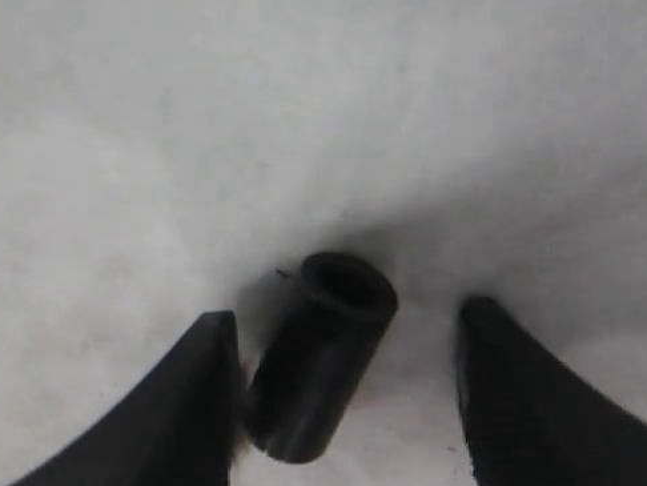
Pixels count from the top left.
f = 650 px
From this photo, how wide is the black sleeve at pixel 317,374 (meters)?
0.017 m
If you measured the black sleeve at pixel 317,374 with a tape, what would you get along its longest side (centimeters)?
3.8 cm
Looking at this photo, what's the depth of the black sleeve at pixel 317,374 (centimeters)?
11.4 cm
